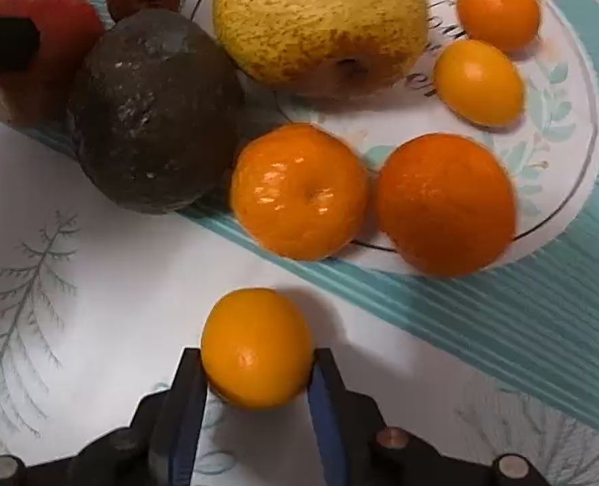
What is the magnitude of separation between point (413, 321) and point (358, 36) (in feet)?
0.297

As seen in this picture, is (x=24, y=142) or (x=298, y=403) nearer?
(x=298, y=403)

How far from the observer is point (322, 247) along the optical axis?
4.57 inches

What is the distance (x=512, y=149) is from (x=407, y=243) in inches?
2.95

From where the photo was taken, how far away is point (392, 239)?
118 millimetres

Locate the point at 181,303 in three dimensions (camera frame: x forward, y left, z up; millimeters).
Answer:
(136, 40, -21)

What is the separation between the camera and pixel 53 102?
0.126 metres

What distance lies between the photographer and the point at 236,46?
11.2cm

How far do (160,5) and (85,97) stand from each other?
0.251 ft

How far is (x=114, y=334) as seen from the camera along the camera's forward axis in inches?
5.26

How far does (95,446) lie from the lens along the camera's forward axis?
67 mm

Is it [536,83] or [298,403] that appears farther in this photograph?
[536,83]

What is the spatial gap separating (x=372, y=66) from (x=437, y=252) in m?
0.058

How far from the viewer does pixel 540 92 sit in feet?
0.502

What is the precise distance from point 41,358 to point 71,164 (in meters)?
0.080

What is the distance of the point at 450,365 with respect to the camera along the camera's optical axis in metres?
0.129

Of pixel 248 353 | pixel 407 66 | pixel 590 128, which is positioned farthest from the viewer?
pixel 590 128

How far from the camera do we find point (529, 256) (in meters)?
0.137

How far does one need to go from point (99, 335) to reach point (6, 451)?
0.237ft

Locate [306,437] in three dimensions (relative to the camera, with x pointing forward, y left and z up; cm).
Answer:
(12.5, -0.3, -6.4)

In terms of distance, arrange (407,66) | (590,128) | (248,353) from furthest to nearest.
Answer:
(590,128), (407,66), (248,353)

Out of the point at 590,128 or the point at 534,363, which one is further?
the point at 590,128

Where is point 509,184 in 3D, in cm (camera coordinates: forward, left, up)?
(11.2, -6.4, 1.8)
